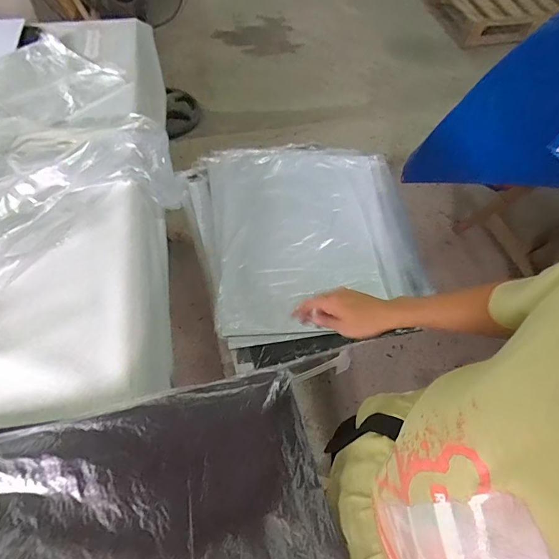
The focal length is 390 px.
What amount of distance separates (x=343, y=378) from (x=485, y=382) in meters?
1.11

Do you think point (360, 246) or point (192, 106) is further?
point (192, 106)

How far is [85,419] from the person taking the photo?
0.45 metres

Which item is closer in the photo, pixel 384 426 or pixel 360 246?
pixel 384 426

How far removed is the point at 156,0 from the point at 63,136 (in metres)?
1.12

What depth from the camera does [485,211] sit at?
1.51 m

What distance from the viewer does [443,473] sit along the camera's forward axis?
22.6cm

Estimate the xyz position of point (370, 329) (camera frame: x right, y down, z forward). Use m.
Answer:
(0.115, 0.062, 0.486)

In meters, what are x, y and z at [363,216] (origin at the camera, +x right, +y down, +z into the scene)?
(0.195, -0.145, 0.901)

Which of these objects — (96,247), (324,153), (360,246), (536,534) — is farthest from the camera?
(324,153)

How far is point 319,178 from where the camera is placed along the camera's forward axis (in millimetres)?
963

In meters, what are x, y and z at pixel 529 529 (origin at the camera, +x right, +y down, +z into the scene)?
(0.124, 0.124, 0.189)

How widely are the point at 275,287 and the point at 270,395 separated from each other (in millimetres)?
347

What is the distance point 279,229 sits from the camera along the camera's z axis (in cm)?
89.3

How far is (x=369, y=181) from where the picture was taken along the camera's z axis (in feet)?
3.09

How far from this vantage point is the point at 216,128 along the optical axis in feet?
6.08

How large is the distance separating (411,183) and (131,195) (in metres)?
1.26

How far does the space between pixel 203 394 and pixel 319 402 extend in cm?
85.7

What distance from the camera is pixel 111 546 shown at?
1.257ft

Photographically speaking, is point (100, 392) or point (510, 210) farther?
point (510, 210)

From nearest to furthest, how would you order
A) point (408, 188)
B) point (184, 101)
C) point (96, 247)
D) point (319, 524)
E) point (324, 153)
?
point (319, 524), point (96, 247), point (324, 153), point (408, 188), point (184, 101)

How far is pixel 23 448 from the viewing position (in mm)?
423

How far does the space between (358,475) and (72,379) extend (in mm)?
366
